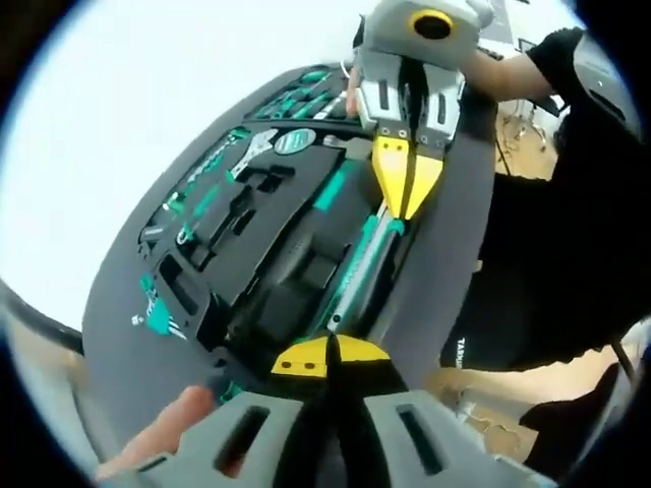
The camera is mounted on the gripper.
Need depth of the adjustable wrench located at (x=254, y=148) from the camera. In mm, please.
263 mm.
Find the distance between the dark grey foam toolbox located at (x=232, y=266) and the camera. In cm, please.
17.2 cm.
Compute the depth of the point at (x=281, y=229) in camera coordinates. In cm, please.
17.9 cm.
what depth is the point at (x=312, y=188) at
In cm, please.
19.5 cm.
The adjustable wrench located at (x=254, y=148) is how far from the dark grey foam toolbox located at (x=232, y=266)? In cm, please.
17.6 cm.
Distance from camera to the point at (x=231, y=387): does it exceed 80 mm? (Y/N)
Y.
